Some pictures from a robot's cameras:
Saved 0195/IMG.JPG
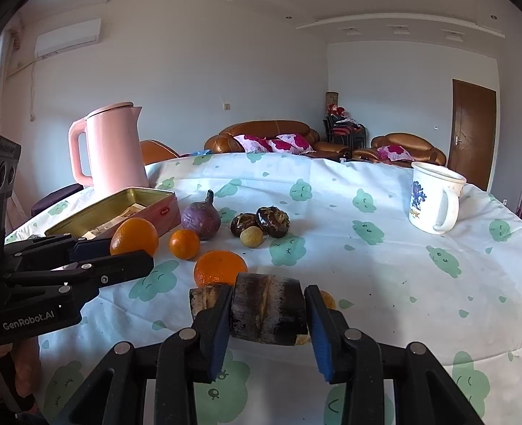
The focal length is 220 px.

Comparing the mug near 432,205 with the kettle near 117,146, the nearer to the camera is the mug.
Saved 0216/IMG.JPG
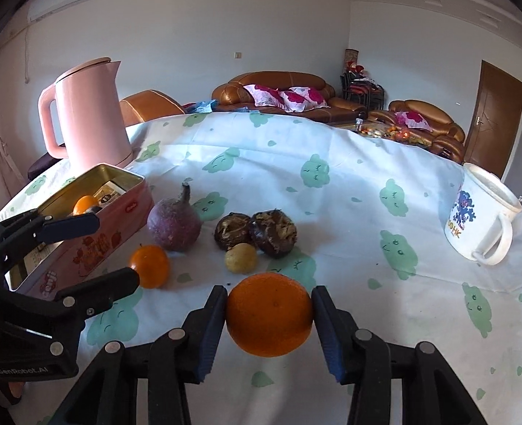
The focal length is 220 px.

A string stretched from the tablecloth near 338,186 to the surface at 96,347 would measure 332 mm.
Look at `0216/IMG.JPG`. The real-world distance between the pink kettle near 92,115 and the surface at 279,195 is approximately 350 mm.
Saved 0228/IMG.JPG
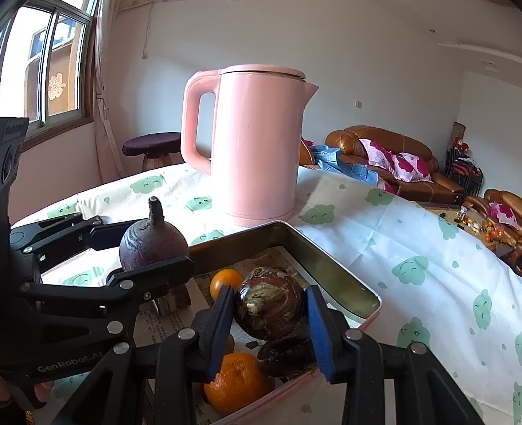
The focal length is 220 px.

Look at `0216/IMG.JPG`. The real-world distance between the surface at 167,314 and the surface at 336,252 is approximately 159 mm.
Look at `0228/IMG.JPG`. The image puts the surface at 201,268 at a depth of 224 mm.
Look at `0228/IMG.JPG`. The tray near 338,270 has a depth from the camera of 198 mm.
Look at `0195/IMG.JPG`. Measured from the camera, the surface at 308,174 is 438 mm away.
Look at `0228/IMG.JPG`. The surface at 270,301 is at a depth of 102 mm.
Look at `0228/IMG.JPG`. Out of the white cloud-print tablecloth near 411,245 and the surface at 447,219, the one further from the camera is the surface at 447,219.
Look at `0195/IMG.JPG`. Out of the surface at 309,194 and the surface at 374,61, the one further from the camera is the surface at 374,61.
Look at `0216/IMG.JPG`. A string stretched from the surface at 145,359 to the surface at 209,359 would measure 26 mm.
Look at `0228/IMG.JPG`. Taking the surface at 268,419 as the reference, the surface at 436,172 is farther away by 2556 mm.
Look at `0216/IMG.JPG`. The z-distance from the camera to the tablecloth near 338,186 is 298 mm.
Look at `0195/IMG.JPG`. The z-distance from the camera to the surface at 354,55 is 3419 mm.
